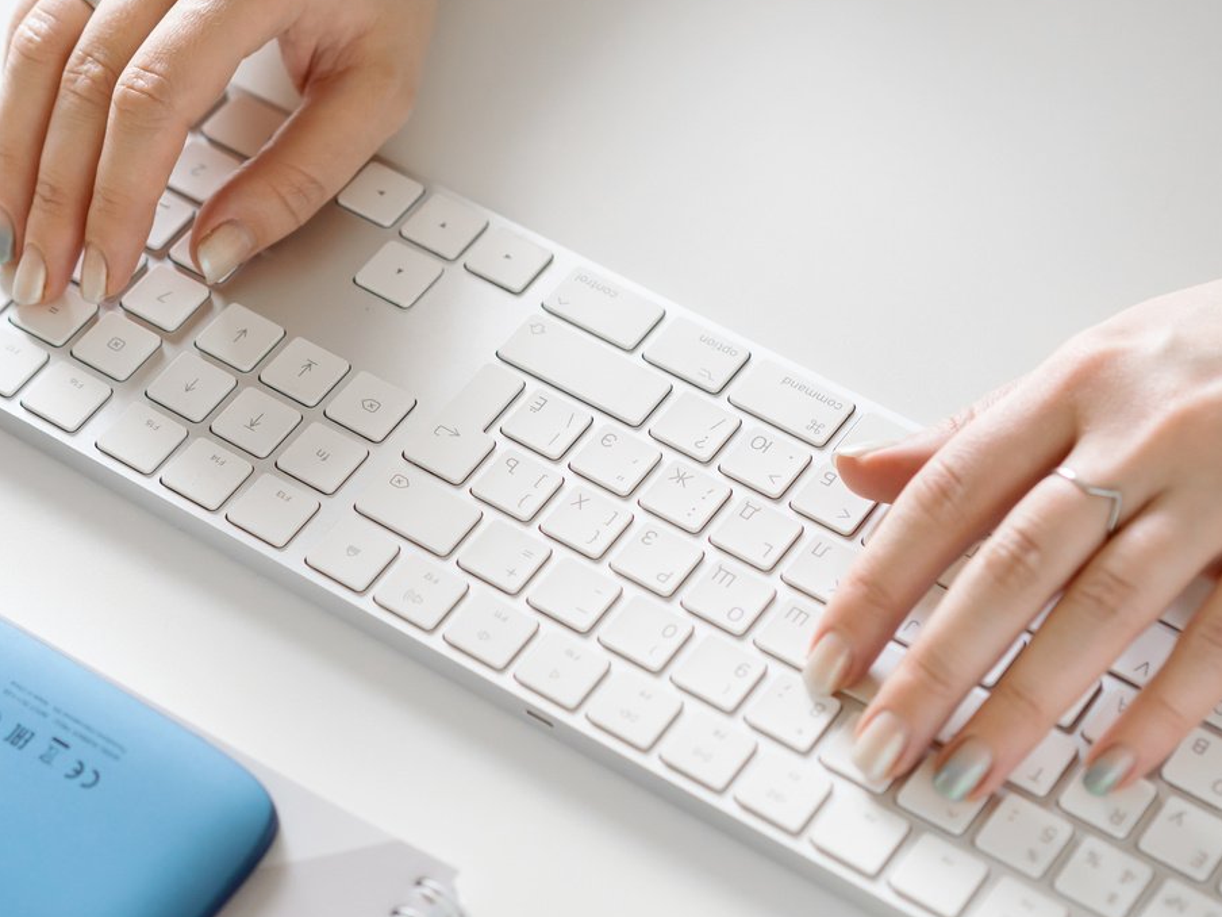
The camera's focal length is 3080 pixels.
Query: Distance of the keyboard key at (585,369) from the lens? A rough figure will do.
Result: 74 centimeters
